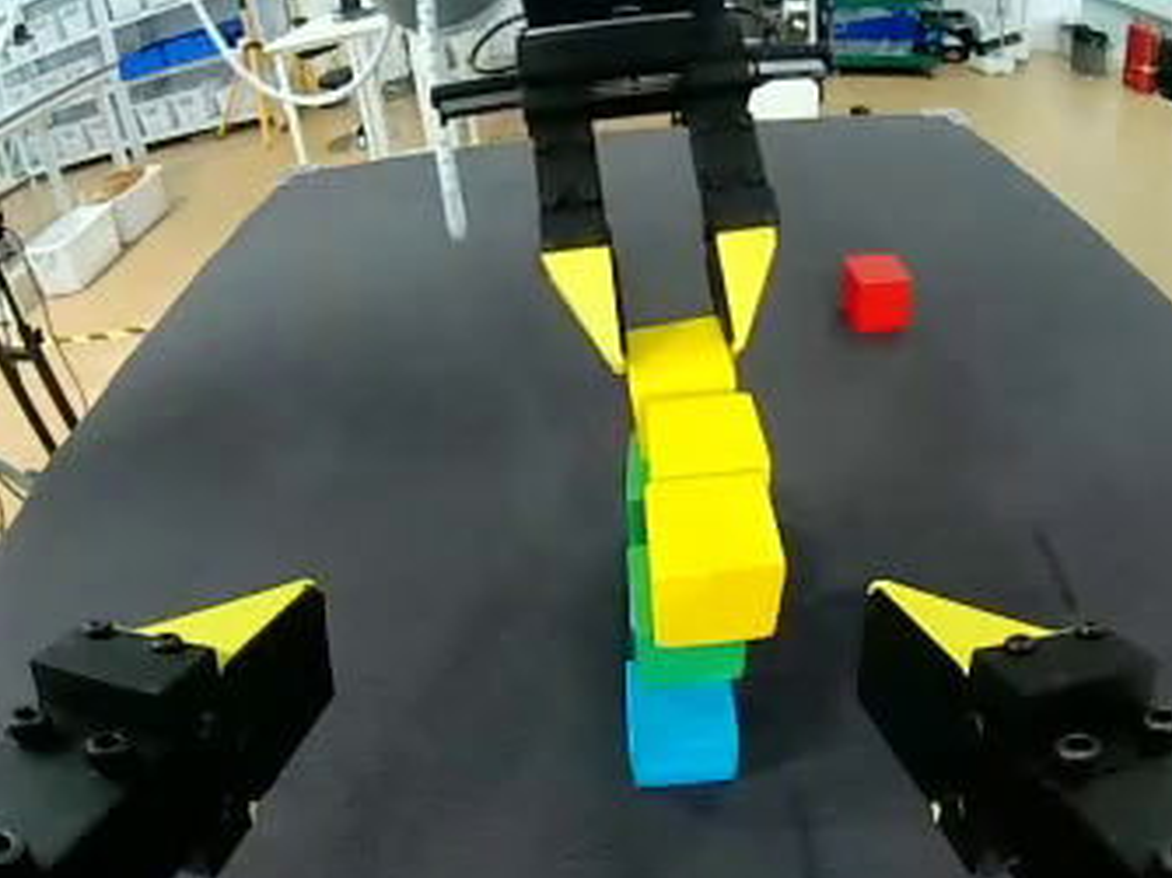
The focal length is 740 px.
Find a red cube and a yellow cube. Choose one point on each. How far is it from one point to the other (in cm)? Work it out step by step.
Red cube: at (872, 281), depth ≈ 36.7 cm
Yellow cube: at (711, 526), depth ≈ 16.6 cm
Offset in the image plane ≈ 13.1 cm
Depth offset = 36.7 − 16.6 = 20.1 cm
Total distance = √(offset in the image plane² + depth offset²) = √(13.1² + 20.1²) = 24.0 cm
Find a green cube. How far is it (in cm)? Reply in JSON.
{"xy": [662, 666], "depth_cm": 18.6}
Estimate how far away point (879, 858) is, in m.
0.160
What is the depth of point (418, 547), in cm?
28.0
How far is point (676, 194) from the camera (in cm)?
54.9
